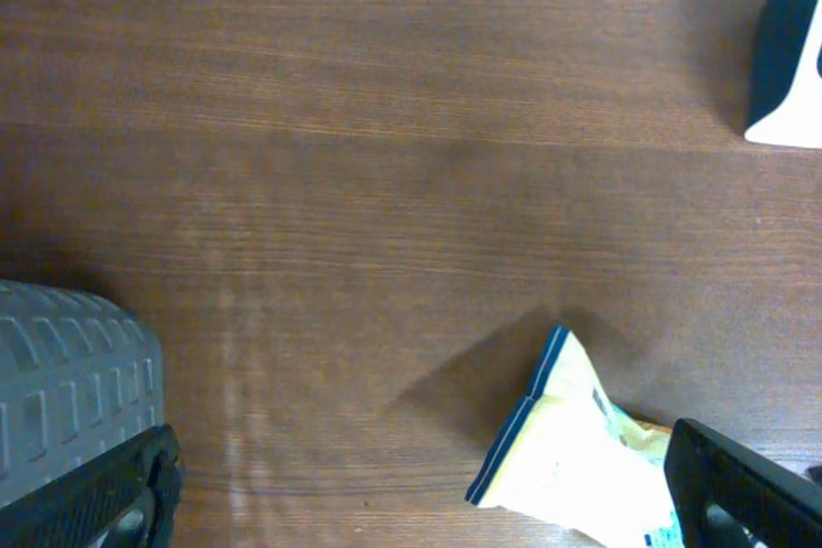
- Is the blue-and-white tissue pack at x=573, y=463 inside 0.6 m of the manipulator's finger tips?
- yes
